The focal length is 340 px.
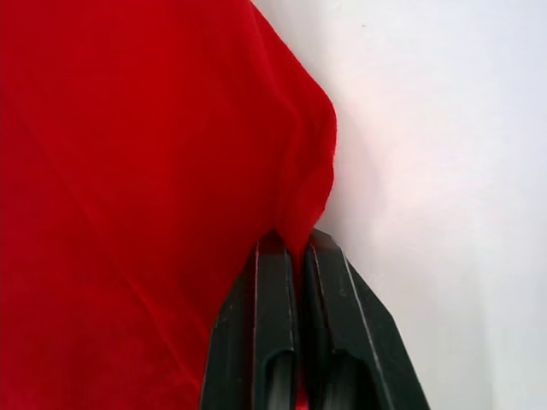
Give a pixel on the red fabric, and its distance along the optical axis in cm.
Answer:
(129, 171), 10.0 cm

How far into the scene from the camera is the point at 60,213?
10.1cm

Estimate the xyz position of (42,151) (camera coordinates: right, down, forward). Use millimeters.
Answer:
(-72, -16, 102)

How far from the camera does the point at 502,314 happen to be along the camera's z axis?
9.5cm

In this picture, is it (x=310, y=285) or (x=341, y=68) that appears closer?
(x=310, y=285)

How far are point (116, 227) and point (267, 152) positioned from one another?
5.0 cm

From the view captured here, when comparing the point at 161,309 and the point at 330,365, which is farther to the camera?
the point at 161,309

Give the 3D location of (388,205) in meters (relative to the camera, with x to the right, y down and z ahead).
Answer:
(0.033, 0.001, 0.097)

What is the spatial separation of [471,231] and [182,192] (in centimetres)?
8.4

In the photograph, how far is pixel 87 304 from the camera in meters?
0.099

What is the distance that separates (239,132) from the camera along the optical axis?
95 millimetres

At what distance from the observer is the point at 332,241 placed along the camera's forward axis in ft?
0.250

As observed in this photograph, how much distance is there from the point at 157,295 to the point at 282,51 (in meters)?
0.078

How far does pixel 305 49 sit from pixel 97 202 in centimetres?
7.8

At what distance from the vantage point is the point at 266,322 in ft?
0.196

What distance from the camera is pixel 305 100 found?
91 millimetres

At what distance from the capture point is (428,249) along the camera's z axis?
9.6cm
